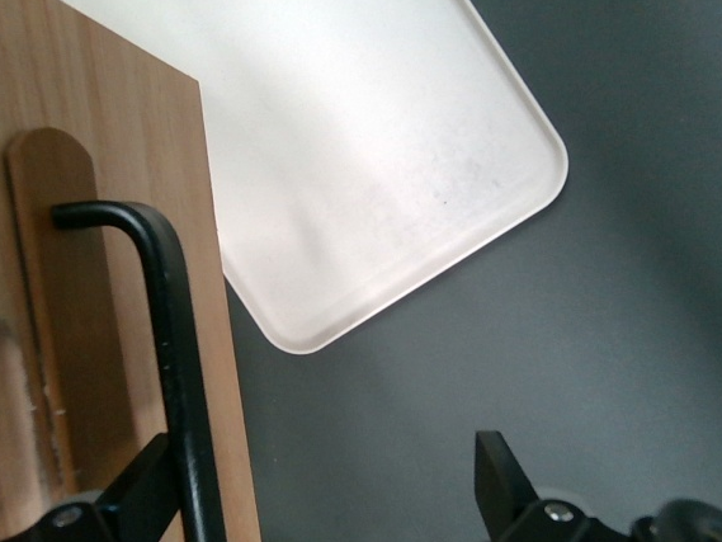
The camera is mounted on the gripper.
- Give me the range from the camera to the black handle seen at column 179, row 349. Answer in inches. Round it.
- 5in, roughly.
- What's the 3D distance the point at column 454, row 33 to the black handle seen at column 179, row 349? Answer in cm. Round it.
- Approximately 32cm.
